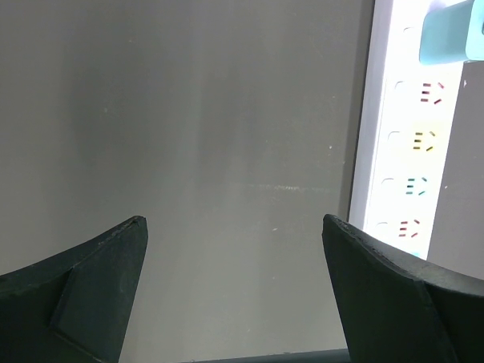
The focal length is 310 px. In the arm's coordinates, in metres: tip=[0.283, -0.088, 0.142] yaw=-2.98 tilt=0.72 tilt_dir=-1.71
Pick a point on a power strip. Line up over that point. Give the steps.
Power strip: pixel (409, 98)
Going straight down, the gripper lands at: (199, 179)
Offset right in the picture ≈ 0.178 m
Offset up in the picture ≈ 0.066 m
Picture right, in the arm's axes = (cos(yaw), sin(yaw)) = (cos(-2.98), sin(-2.98)) = (-0.987, -0.161)
Picture up, in the arm's axes = (-sin(yaw), cos(yaw)) = (0.161, -0.987)
Move = offset right · picture right + offset up · picture up = 0.178 · (-0.987, -0.161) + 0.066 · (0.161, -0.987) = (-0.165, -0.094) m
Target = tip + move = (0.283, -0.088) + (-0.165, -0.094) = (0.118, -0.182) m
Length of the move = √((-0.165)² + (-0.094)²) = 0.190 m
Already lined up (within 0.02 m)? 0.190 ≥ 0.02, so no
